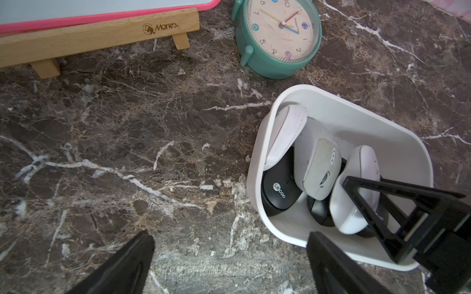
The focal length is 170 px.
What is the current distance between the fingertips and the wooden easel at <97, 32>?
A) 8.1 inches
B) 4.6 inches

A

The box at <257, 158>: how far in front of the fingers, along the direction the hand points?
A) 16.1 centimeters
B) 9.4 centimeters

B

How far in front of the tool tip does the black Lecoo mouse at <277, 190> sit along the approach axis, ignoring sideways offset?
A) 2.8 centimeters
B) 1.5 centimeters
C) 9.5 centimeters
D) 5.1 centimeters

C

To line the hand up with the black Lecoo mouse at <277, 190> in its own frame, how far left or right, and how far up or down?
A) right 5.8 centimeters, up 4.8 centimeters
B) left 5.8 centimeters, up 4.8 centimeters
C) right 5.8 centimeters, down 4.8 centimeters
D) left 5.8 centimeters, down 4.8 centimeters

C

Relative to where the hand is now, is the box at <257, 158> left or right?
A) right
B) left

A

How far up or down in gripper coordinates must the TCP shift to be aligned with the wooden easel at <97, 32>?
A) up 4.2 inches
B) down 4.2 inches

A

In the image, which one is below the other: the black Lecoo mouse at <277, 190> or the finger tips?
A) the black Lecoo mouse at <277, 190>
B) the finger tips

B

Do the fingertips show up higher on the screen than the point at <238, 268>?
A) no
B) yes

B

